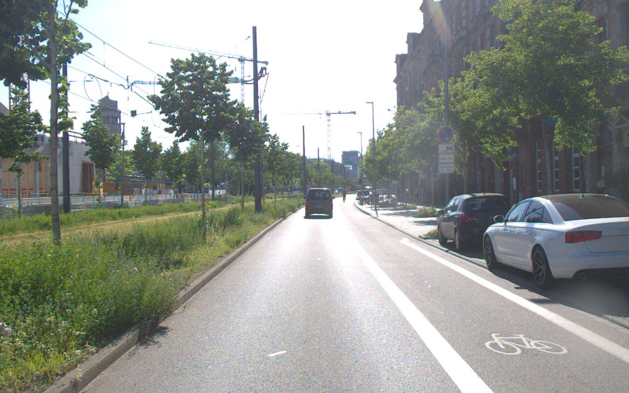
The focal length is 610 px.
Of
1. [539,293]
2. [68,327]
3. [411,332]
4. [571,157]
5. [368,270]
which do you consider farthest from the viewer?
[571,157]

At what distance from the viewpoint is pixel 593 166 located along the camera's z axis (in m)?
25.5

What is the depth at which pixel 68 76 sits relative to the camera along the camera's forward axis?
7.81m

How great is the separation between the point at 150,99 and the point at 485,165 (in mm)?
28647

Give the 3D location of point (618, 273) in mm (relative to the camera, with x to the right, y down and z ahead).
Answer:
(4769, 1153, 9509)

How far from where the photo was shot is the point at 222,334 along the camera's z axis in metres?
6.51

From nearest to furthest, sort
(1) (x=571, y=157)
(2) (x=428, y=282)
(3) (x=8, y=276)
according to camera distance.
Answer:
(3) (x=8, y=276) < (2) (x=428, y=282) < (1) (x=571, y=157)

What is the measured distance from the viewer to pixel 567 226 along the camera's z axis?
30.5 ft

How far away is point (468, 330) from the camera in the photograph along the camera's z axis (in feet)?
23.0

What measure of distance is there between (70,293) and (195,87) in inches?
445

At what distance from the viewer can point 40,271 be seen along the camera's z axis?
6.50 metres

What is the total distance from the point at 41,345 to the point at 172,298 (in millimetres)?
1781

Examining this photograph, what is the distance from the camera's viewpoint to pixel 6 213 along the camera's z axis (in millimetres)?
27352

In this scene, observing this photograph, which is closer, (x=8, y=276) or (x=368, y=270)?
(x=8, y=276)

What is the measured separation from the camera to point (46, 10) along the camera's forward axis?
25.1ft

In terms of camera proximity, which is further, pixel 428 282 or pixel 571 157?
pixel 571 157

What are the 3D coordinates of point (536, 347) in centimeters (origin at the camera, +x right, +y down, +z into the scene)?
(224, 145, 615)

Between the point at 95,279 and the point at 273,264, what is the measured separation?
630cm

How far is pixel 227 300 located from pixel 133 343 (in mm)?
2795

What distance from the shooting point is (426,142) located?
115 feet

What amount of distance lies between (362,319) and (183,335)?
2.18 meters

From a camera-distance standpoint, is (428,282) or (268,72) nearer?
(428,282)

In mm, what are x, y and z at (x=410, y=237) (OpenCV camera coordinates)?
(3405, 1388, 21630)
